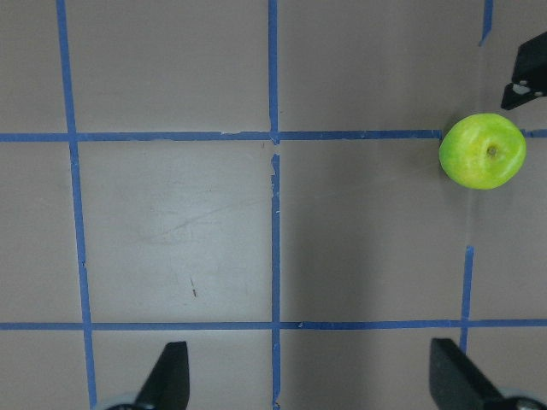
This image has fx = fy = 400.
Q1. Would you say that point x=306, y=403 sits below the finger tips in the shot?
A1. yes

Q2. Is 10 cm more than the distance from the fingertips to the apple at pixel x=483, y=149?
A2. no

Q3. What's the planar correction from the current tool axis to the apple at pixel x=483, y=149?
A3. right 19.6 cm / up 8.7 cm

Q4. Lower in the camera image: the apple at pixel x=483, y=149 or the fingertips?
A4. the fingertips

